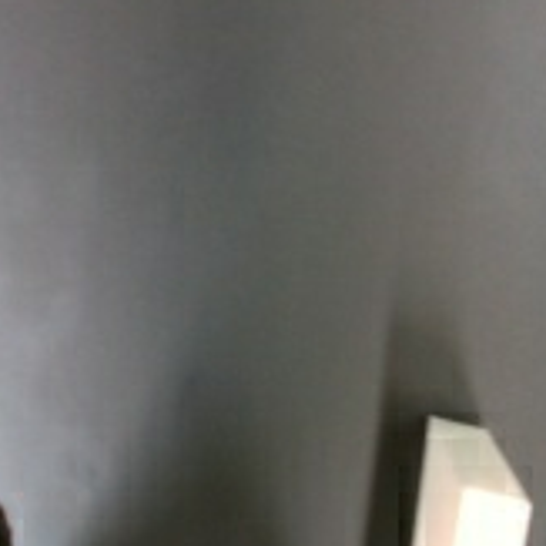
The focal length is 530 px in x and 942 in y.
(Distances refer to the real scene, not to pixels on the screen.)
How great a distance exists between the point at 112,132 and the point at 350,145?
0.079 m

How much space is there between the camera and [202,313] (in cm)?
18.4

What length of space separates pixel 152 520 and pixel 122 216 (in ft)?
0.214

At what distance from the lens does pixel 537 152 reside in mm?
183

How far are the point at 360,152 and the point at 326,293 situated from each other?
2.9cm

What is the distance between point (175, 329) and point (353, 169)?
6.9cm

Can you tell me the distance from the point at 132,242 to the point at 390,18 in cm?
9.5

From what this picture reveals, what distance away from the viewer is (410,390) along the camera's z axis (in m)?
0.193

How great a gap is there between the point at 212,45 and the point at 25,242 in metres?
0.074

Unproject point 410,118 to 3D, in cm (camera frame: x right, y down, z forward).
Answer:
(4.5, -2.9, 17.9)

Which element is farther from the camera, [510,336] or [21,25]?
[510,336]

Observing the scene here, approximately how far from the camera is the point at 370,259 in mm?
185

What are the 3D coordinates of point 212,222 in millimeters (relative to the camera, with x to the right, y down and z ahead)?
(-21, -10, 179)

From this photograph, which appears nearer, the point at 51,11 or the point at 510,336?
the point at 51,11

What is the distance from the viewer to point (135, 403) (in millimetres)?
187

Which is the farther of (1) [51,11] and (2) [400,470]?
(2) [400,470]

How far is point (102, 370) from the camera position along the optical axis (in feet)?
0.604

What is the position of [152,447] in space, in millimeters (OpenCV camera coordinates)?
(-44, 36, 190)

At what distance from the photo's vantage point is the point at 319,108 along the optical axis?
17.6 centimetres

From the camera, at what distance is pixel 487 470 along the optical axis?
0.579ft

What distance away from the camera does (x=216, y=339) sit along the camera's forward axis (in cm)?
18.5
